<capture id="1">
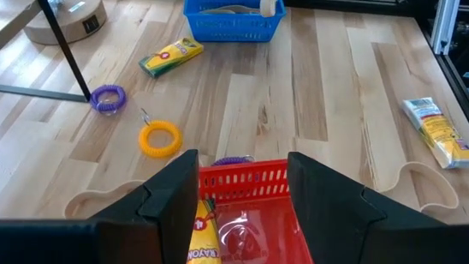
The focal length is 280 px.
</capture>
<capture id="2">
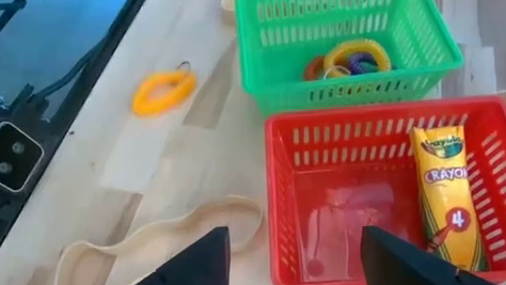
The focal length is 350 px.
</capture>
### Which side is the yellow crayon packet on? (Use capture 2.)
right

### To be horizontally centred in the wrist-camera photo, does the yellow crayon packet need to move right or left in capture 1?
right

